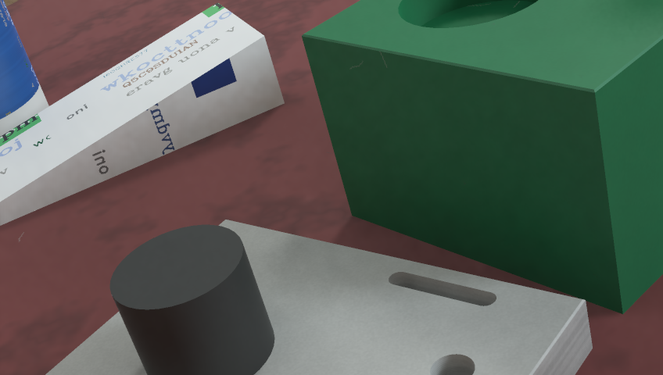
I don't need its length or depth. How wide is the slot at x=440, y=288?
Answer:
Approx. 0.6cm.
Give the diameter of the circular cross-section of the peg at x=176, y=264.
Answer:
Approx. 3.4cm.
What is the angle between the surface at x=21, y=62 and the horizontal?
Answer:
Approx. 90°.
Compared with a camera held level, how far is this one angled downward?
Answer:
Approx. 30°.
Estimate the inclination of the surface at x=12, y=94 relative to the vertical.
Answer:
Approx. 0°.
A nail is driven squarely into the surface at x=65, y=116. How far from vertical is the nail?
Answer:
Approx. 10°.
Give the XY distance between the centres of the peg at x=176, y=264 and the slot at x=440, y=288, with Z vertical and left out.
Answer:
Approx. 6.2cm.
